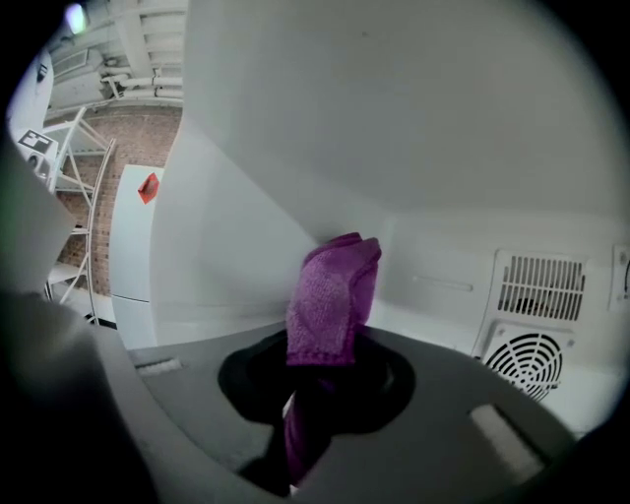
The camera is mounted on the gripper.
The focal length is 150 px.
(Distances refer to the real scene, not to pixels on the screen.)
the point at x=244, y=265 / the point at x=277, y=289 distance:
1.2 in
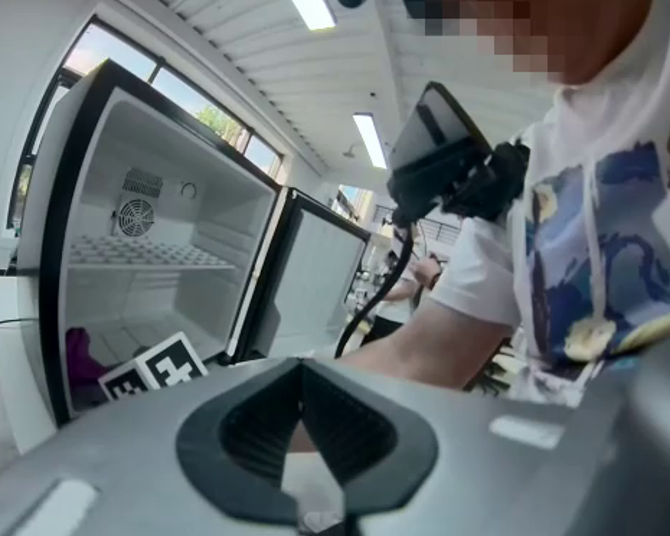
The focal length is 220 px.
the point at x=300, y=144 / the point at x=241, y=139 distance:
42.1 in
